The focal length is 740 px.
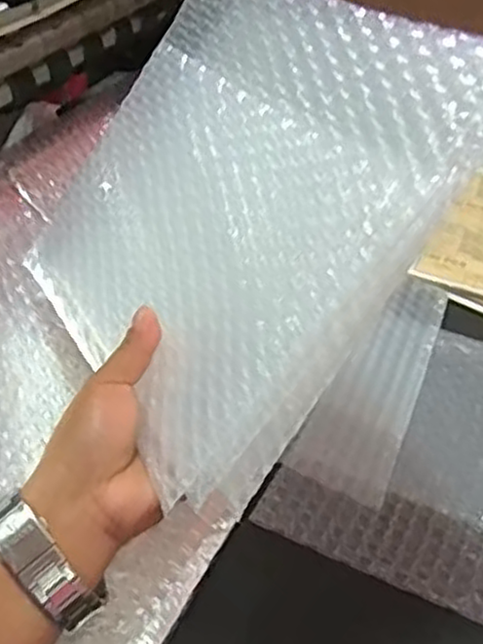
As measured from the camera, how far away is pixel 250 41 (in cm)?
41.4

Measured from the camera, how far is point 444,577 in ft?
1.484

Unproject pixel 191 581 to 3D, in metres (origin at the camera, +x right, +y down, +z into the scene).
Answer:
(-0.030, 0.156, 0.443)

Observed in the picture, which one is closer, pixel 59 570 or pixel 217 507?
pixel 59 570

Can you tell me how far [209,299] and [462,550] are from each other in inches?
9.25

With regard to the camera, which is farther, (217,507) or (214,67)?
(217,507)

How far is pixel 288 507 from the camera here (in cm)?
49.1

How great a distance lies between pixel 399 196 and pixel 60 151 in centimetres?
39.5

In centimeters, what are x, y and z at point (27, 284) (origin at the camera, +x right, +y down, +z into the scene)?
(-15.8, -2.8, 53.3)

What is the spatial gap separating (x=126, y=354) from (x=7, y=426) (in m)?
0.129

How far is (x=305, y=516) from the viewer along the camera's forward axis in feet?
1.596

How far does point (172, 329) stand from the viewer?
38.4cm

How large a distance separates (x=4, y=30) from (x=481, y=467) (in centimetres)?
46.2

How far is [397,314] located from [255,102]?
0.265 metres

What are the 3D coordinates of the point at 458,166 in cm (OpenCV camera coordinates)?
(8.7, -6.3, 30.3)

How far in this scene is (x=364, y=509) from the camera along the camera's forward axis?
48.7 centimetres

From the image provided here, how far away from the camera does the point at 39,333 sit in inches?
20.12

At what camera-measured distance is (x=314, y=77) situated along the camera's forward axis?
0.375 m

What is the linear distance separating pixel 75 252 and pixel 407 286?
0.976ft

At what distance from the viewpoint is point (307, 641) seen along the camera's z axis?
42.0cm

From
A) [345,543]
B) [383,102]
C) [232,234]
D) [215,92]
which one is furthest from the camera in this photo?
[345,543]

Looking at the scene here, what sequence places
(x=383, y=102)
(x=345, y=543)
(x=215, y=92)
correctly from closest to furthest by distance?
(x=383, y=102)
(x=215, y=92)
(x=345, y=543)

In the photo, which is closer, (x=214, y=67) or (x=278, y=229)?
(x=278, y=229)
